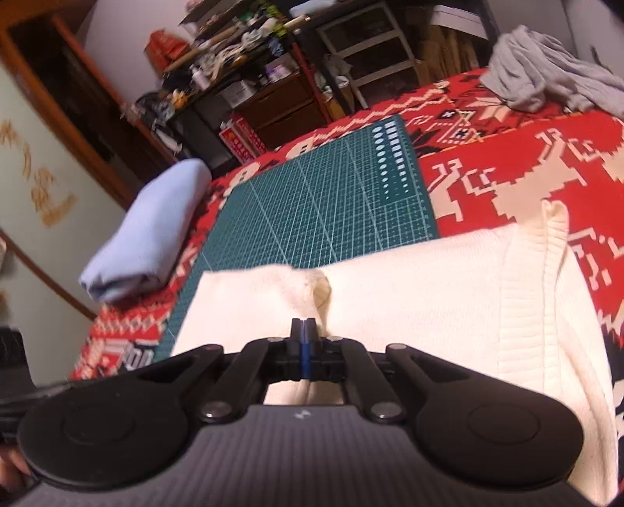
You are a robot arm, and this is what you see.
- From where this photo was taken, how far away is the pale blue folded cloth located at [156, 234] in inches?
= 15.7
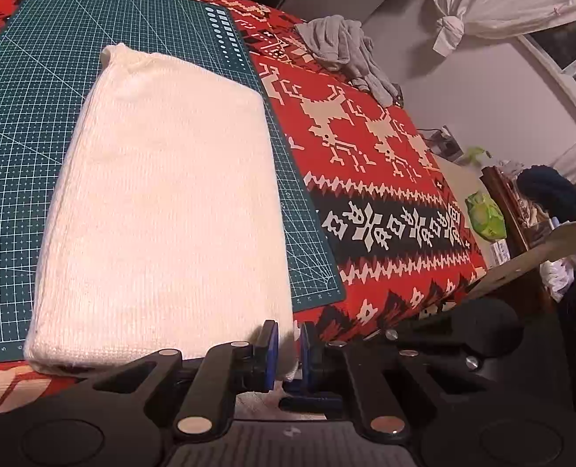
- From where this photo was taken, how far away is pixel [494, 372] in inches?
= 5.7
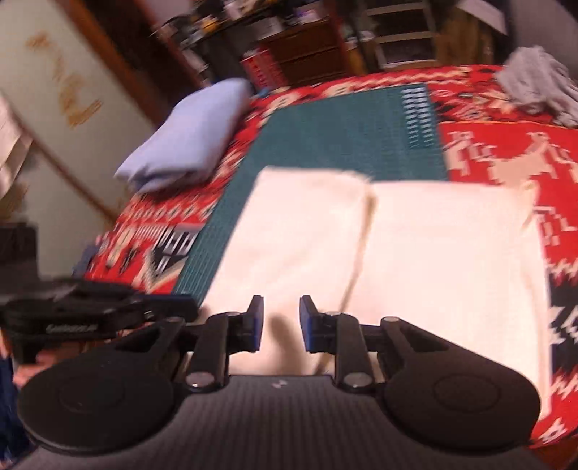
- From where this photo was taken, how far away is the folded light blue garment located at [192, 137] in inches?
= 16.7
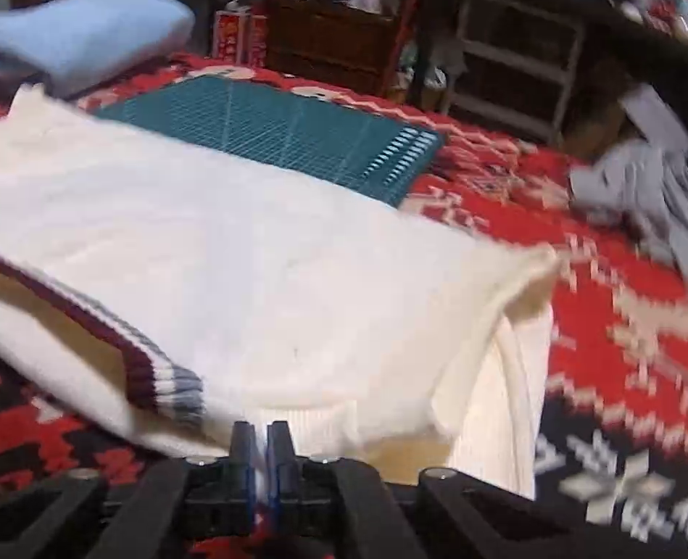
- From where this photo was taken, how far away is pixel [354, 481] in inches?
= 3.4
